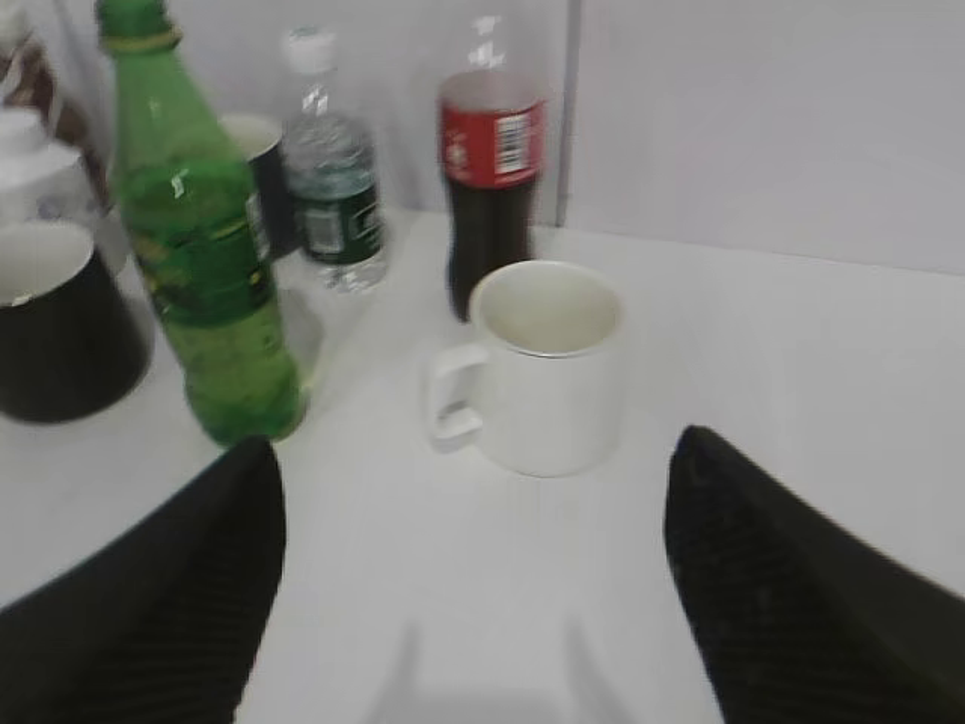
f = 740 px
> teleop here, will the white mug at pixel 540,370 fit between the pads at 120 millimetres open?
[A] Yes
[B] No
[A]
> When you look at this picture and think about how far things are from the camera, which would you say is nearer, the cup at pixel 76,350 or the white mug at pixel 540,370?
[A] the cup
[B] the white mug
[B]
